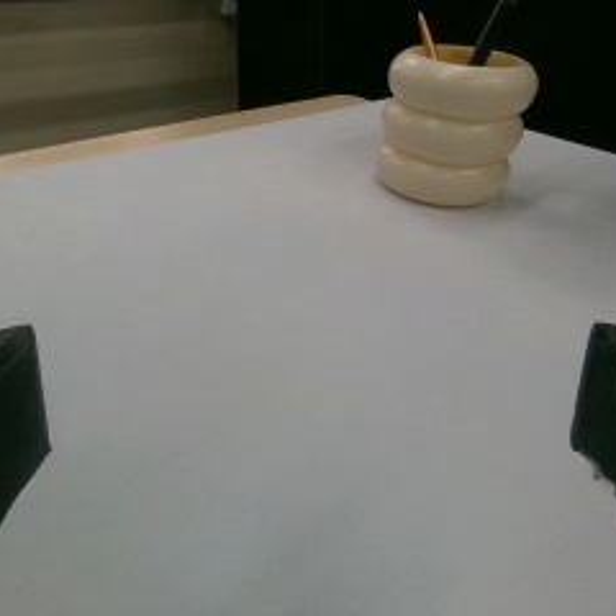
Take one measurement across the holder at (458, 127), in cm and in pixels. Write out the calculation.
Physical span ≈ 9.6 cm
Opposite edges: (390, 98), (519, 140)
Apparent span = sqrt((519 - 390)^2 + (140 - 98)^2) = 136 px
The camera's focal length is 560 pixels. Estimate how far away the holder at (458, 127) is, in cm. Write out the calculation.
Depth = focal length * physical span / apparent span = 560 * 9.6 / 136 = 39.5 cm
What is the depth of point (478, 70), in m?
0.363
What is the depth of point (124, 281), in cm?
31.1
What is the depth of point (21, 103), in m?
1.456
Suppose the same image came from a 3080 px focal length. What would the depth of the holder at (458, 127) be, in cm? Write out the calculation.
Depth = focal length * physical span / apparent span = 3080 * 9.6 / 136 = 217.4 cm
